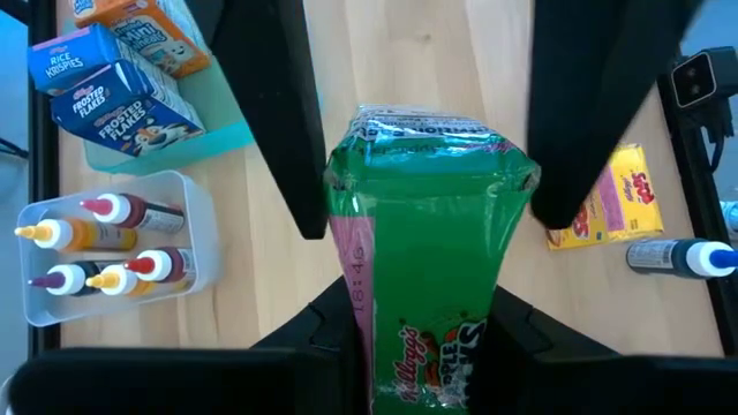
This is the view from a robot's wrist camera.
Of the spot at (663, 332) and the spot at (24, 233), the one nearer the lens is the spot at (24, 233).
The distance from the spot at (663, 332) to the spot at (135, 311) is 0.572 m.
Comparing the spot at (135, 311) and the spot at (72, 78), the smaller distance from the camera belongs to the spot at (72, 78).
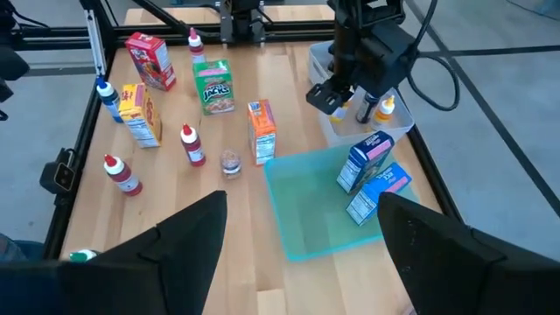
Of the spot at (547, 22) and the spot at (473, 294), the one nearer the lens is the spot at (473, 294).
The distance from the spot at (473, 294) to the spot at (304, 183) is 0.523 m.
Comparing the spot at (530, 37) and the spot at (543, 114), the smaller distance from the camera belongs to the spot at (543, 114).
